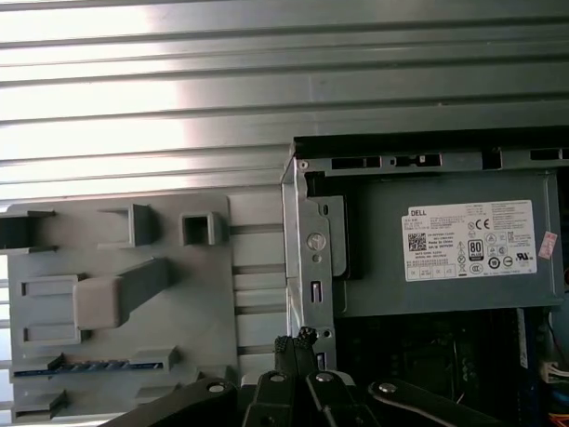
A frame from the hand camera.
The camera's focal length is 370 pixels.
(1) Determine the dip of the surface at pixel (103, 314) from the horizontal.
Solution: roughly 2°
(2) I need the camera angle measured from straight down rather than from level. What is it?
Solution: roughly 3°
